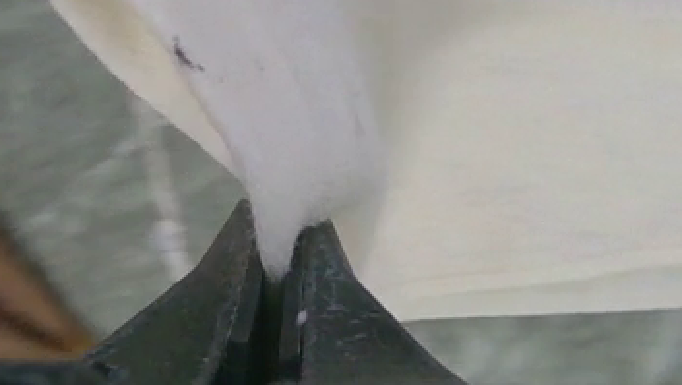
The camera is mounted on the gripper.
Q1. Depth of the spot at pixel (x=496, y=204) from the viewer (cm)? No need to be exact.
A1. 32

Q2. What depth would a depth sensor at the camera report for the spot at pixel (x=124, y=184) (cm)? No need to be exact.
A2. 34

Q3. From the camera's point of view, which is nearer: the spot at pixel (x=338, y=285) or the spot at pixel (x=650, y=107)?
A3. spot at pixel (x=338, y=285)

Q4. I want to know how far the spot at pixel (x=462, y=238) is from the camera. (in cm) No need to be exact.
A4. 32

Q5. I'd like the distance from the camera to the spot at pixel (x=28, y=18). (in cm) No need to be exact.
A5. 33

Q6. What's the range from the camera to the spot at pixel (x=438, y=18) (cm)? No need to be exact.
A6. 31

